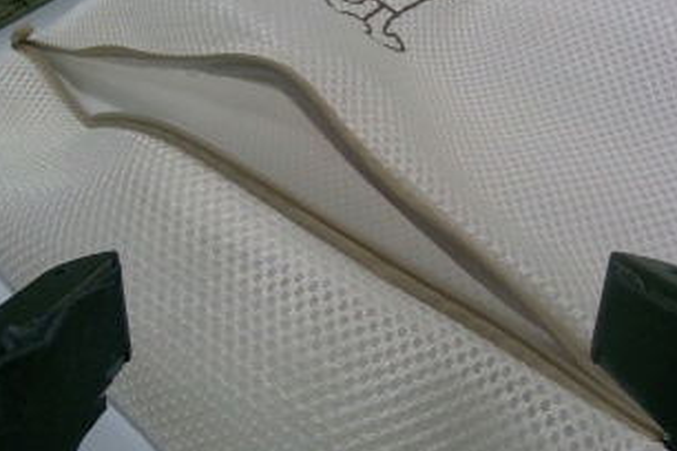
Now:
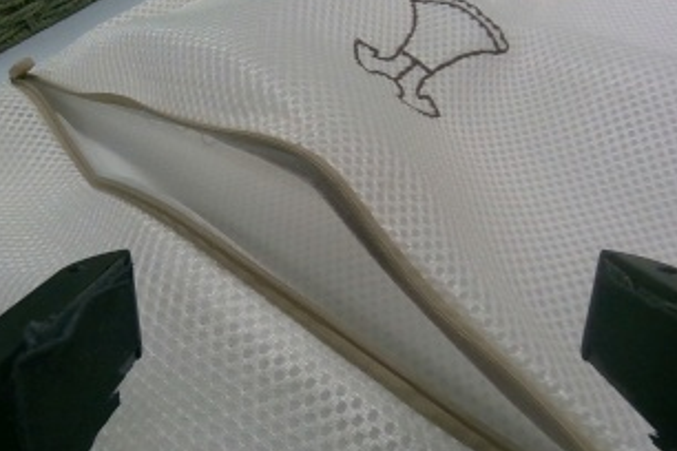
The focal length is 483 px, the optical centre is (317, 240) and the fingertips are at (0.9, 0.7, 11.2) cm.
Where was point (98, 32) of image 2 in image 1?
out of view
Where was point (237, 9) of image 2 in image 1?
out of view
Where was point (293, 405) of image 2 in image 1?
[298, 292]
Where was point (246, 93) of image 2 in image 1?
[225, 25]
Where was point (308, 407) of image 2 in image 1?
[312, 293]
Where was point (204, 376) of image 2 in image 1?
[219, 272]
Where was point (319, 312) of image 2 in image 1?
[310, 208]
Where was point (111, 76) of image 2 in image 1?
[105, 31]
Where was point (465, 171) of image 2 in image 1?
[430, 95]
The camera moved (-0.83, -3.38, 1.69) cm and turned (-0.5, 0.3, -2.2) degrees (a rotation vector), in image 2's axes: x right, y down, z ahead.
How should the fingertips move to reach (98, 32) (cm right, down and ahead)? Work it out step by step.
In image 1: out of view, so can't triangulate
Estimated depth ≈ 23.5 cm
Right of the camera ≈ -10.8 cm
Down from the camera ≈ -10.2 cm
From the fingertips = (right, down, depth) - fingertips = (-10.8, -10.2, 23.5) - (0.9, 0.7, 11.2) = (-11.7, -10.9, 12.3) cm
Would the fingertips close on that exact spot? no
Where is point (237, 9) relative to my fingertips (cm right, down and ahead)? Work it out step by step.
In image 1: out of view, so can't triangulate
Estimated depth ≈ 20.4 cm
Right of the camera = (x - centre x) × depth / focal length = (237 - 317) × 20.4 / 483 = -3.4 cm
Down from the camera = (y - centre y) × depth / focal length = (9 - 240) × 20.4 / 483 = -9.8 cm
From the fingertips = (right, down, depth) - fingertips = (-3.4, -9.8, 20.4) - (0.9, 0.7, 11.2) = (-4.3, -10.5, 9.2) cm
Would the fingertips close on that exact spot? no
